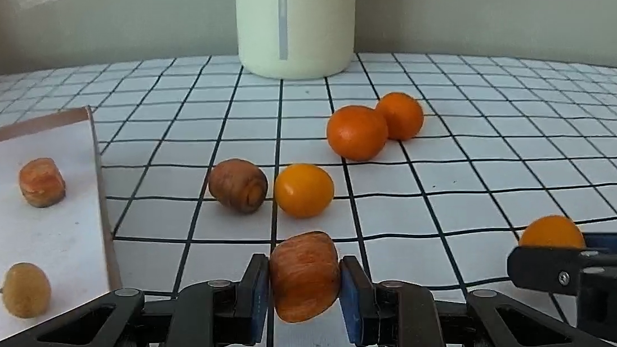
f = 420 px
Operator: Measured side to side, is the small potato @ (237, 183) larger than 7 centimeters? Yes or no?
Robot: No
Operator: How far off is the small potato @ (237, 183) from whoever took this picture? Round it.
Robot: 23 centimeters from the camera.
